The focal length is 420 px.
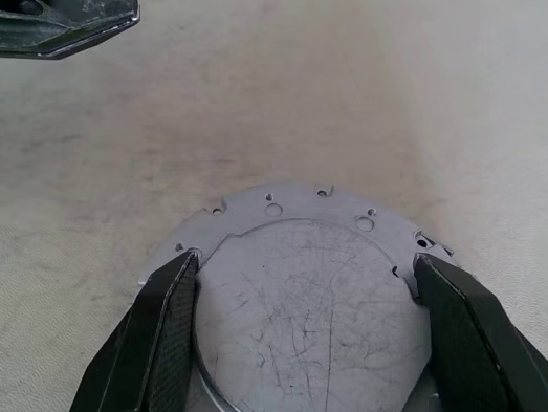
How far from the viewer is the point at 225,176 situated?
15.2 cm

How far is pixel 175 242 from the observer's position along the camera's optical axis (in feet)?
0.376

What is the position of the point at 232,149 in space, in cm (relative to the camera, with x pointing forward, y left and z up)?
(16.1, 1.6, 2.2)

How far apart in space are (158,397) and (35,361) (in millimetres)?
61

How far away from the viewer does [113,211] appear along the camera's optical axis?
0.141m

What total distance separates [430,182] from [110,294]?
0.114m

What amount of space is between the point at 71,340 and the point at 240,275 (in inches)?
2.05

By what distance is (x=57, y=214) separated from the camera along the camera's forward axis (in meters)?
0.140

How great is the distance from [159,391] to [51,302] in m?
0.069

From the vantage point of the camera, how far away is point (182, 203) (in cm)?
14.3

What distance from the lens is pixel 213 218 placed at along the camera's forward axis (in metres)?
0.119

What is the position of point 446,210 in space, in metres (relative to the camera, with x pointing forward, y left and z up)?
(0.142, -0.059, -0.001)

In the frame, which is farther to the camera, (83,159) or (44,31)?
(83,159)

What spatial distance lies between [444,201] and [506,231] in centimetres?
2.1

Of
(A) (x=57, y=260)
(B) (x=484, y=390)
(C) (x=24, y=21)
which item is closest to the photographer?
(B) (x=484, y=390)

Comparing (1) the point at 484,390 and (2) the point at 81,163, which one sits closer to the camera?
(1) the point at 484,390

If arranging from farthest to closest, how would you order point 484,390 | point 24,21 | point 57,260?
point 57,260 > point 24,21 > point 484,390

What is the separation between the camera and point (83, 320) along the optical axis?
0.116 meters

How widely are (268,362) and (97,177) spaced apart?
0.099 meters

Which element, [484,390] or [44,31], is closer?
[484,390]

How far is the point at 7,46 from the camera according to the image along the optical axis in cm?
9.2

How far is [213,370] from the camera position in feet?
0.294

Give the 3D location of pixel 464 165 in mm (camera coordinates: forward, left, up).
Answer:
(154, -70, 15)
